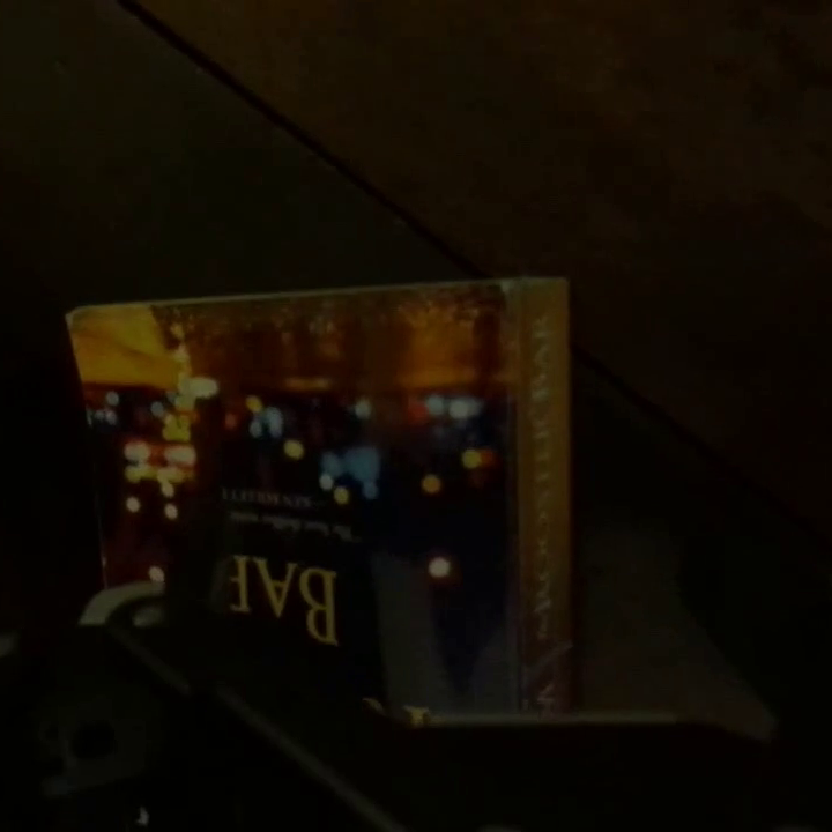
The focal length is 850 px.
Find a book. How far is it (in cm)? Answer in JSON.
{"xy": [332, 431], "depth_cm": 16.6}
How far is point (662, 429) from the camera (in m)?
0.16
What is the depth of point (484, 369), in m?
0.15
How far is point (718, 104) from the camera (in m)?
0.15
